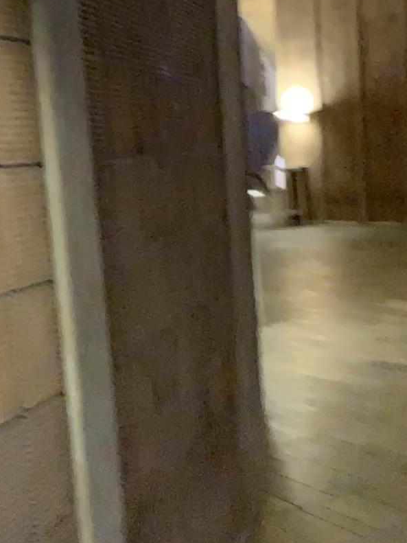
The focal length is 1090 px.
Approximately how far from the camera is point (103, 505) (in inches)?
103

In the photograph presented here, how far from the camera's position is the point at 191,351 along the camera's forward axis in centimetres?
378

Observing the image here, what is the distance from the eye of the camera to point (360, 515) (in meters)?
4.45

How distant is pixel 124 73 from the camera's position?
311cm

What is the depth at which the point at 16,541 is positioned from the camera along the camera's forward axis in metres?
2.23

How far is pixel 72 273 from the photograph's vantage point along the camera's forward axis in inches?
99.3

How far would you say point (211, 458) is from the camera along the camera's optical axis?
4158 mm

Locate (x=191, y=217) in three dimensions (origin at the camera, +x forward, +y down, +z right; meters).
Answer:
(3.79, -0.19, -0.04)

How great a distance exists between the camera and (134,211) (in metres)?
3.15

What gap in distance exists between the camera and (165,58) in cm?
351
